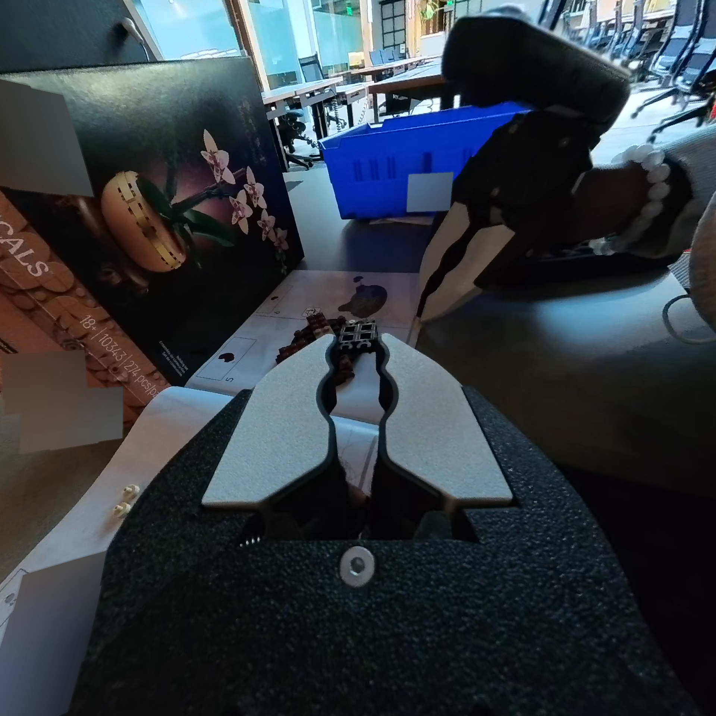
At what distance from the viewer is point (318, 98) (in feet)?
9.815

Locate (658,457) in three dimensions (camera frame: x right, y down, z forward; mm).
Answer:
(159, 52, 159)

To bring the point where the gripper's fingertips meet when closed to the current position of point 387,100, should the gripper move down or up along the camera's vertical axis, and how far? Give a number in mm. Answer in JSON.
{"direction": "up", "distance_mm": 1329}

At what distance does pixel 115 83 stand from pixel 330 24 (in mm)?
6910

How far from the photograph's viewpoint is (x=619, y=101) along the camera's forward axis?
174mm

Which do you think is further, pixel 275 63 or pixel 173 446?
pixel 275 63

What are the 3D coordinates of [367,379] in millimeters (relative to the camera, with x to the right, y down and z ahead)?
(7, 16, 225)

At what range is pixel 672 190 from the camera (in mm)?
199

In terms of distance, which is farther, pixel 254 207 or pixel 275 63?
pixel 275 63

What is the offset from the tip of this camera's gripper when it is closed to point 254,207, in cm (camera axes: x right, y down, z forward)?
(-10.2, -14.0, 15.1)

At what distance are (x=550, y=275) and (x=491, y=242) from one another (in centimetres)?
11.4

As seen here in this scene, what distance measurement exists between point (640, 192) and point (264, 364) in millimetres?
298

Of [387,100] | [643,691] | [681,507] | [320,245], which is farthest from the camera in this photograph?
[387,100]

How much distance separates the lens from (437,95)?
1455 millimetres

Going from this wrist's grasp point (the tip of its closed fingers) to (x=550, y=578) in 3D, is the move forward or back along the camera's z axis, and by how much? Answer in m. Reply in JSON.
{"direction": "back", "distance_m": 0.093}

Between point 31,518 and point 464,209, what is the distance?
0.353 m

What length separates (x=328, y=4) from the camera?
4.744 m

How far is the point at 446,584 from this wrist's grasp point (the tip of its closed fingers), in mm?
107

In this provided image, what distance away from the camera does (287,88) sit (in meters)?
2.934

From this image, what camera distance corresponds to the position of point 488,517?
60mm

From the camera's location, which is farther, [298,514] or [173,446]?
[173,446]

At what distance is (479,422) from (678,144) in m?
0.260

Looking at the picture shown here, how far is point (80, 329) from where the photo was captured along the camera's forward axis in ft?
0.577

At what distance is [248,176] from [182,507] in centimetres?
30.5

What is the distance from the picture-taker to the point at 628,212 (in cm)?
21.0

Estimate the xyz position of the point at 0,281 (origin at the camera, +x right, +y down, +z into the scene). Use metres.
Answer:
(-0.174, -0.037, 0.146)

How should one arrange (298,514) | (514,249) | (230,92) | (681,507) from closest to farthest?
(298,514) < (681,507) < (514,249) < (230,92)
